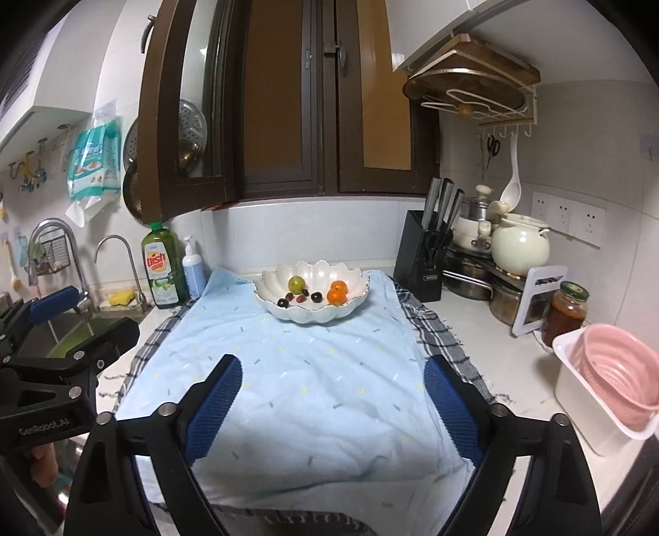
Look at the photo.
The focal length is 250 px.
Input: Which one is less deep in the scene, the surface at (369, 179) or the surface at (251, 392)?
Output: The surface at (251, 392)
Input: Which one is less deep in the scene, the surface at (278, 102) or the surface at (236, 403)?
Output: The surface at (236, 403)
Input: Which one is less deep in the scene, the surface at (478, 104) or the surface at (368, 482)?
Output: The surface at (368, 482)
